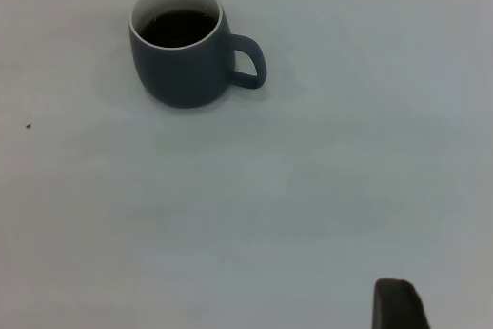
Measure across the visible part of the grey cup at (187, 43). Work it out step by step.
Actual size: about 9.0 cm
Edges: (134, 61), (229, 30)
Size in pixels = sqrt((229 - 134)^2 + (61 - 30)^2) = 100 px
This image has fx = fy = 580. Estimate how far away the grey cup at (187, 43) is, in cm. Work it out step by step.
Depth = focal length * actual size / size in pixels = 580 * 9.0 / 100 = 52.2 cm
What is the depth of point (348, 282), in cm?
48.0
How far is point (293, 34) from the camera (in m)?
0.598
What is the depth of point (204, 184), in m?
0.518
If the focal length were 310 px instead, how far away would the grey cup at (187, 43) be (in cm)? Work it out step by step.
Depth = focal length * actual size / size in pixels = 310 * 9.0 / 100 = 27.9 cm
